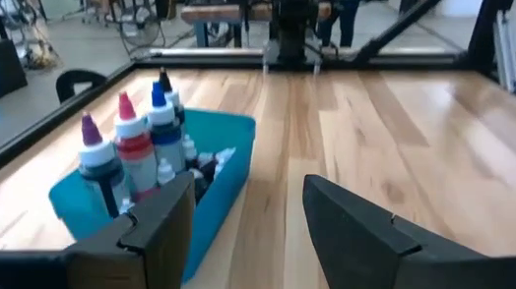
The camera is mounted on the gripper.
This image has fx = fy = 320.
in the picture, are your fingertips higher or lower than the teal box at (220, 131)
lower
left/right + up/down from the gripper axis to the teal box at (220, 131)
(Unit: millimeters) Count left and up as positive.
[18, -66]
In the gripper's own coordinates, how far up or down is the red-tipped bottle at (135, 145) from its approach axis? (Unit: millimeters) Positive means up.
-54
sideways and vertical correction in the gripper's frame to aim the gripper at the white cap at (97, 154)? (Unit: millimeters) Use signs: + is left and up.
[110, -44]
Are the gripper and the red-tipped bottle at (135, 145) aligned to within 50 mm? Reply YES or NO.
NO
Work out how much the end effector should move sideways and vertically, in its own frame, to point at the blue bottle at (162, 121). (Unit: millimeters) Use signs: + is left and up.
[71, -38]
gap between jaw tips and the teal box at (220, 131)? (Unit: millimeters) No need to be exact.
258
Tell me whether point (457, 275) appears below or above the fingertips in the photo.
below
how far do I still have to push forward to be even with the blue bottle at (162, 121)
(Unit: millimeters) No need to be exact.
197
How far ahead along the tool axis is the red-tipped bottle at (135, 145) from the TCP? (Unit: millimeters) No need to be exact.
174
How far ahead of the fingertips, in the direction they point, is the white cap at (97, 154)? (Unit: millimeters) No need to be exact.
131
